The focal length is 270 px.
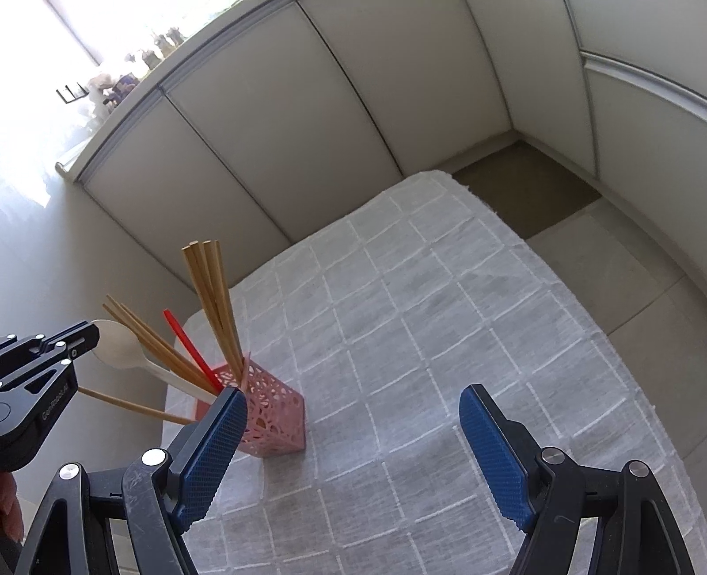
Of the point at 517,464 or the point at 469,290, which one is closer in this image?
the point at 517,464

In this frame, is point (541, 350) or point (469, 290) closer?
point (541, 350)

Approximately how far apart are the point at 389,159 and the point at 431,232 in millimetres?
611

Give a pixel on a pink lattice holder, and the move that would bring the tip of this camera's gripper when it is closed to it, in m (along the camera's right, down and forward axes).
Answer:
(273, 420), offset (-0.080, 0.090, 0.145)

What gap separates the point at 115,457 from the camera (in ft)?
1.470

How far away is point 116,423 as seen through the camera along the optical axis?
502mm

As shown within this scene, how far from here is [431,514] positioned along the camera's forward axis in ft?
0.656

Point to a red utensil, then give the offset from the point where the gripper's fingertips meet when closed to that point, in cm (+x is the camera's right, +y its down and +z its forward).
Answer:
(185, 341), offset (-17.4, 1.5, 15.0)

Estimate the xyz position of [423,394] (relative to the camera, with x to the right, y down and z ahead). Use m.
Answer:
(0.064, 0.096, 0.268)

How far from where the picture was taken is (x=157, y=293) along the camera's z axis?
0.844 m

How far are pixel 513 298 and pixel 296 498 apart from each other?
0.295 metres

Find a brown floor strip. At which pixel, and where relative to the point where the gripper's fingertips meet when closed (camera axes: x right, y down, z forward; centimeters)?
(526, 195), offset (47.8, -30.2, 61.1)

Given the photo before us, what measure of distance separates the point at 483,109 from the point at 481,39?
244mm

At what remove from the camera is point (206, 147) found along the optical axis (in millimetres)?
737

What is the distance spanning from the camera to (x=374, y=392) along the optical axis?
292 millimetres

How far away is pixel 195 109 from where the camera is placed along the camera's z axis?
656mm

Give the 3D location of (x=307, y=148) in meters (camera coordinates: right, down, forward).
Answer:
(-0.136, -0.411, 0.821)

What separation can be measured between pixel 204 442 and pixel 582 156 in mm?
895

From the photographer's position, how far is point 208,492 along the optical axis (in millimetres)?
68

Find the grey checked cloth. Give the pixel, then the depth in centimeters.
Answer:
[442,332], 29.6 centimeters

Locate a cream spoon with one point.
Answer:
[116, 347]

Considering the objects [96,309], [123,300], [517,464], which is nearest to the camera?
[517,464]
